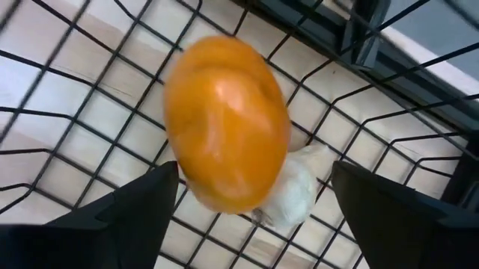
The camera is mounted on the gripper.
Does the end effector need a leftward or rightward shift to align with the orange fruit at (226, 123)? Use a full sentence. For alignment with the orange fruit at (226, 123), the direction of travel is left.
